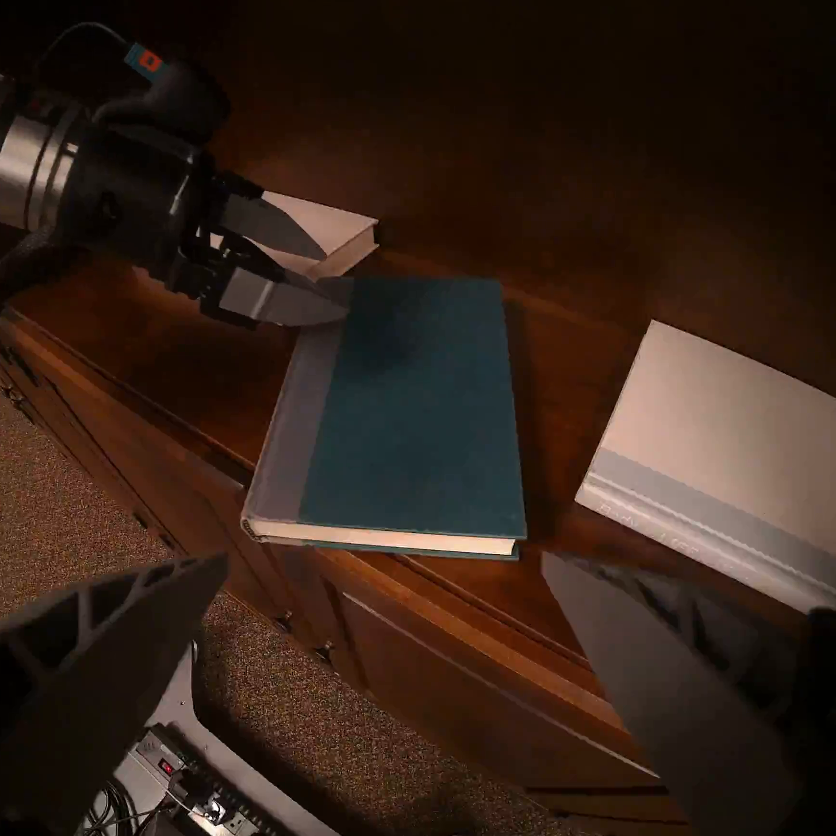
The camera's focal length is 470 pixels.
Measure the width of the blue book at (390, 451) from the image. About 15.8 cm across.
